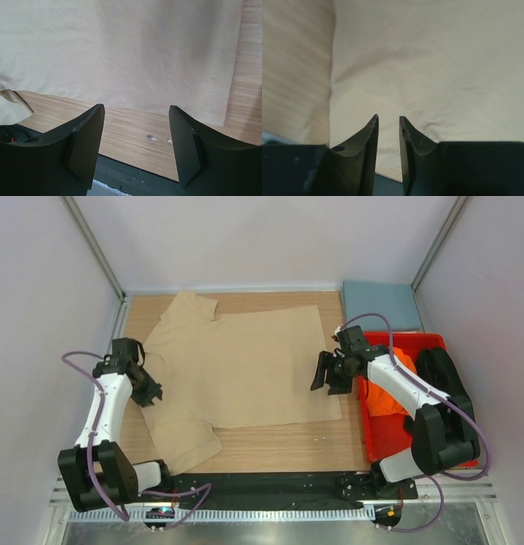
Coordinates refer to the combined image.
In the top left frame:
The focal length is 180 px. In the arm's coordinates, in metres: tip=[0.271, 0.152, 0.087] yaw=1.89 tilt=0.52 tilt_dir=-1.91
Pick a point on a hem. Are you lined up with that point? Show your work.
Hem: at (227, 54)
Going straight down, the gripper lands at: (163, 70)
Offset right in the image: about 0.061 m
Offset up in the image: about 0.031 m
Image right, in the arm's axes = (cos(yaw), sin(yaw)) = (cos(1.89), sin(1.89)) = (-0.314, 0.949)
Image up, in the arm's axes = (-sin(yaw), cos(yaw)) = (-0.949, -0.314)
Move = offset right * image right + offset up * image up = 0.061 * (-0.314, 0.949) + 0.031 * (-0.949, -0.314) = (-0.049, 0.048) m
Target = tip + move = (0.271, 0.152) + (-0.049, 0.048) = (0.222, 0.200) m
Distance to move = sqrt((-0.049)^2 + 0.048^2) = 0.069 m
Lined up (within 0.02 m)? 0.069 >= 0.02, so no
